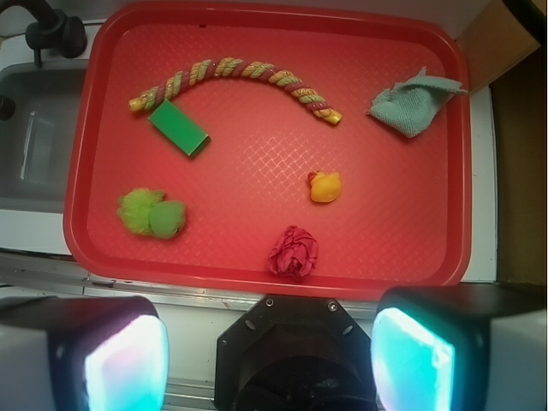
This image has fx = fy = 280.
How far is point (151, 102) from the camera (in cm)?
28.7
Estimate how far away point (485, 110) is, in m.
0.30
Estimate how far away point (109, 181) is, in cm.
29.7
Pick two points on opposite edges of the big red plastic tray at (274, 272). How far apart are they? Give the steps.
Real size ≈ 41.2 cm
Opposite edges: (77, 134), (469, 164)
Apparent size = sqrt((469 - 77)^2 + (164 - 134)^2) = 393 px
